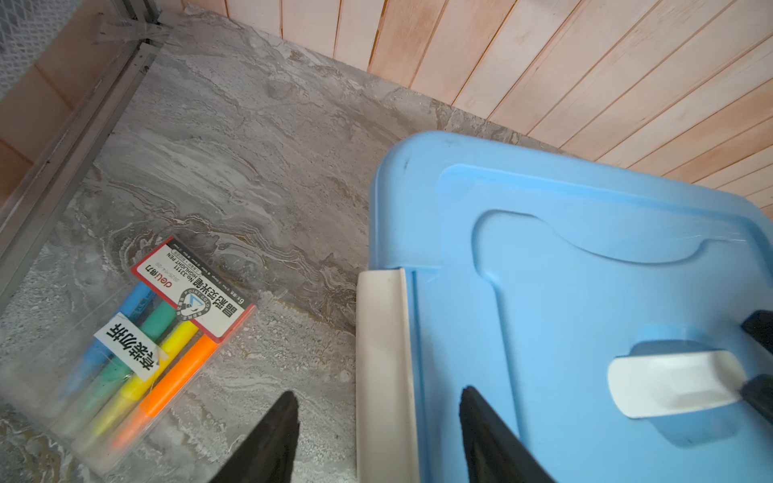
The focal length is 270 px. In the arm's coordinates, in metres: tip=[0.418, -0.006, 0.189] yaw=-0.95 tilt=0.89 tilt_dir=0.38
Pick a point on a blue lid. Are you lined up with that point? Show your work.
Blue lid: pixel (565, 260)
Where the gripper would land if it went straight down: (376, 406)
Gap right in the image ~ 0.101 m
Gap up in the image ~ 0.058 m
Image right, in the arm's axes = (cos(yaw), sin(yaw)) = (cos(-0.95), sin(-0.95)) = (0.582, -0.813)
Image up, in the arm's axes = (-sin(yaw), cos(yaw)) = (0.813, 0.582)
Move = gap right * image right + gap up * image up = 0.101 * (0.582, -0.813) + 0.058 * (0.813, 0.582) = (0.106, -0.048) m
Goal = tip + move = (0.418, -0.006) + (0.106, -0.048) = (0.524, -0.054) m
Distance to move = sqrt(0.106**2 + (-0.048)**2) = 0.116 m
Lined up (within 0.02 m)? 0.116 >= 0.02, so no
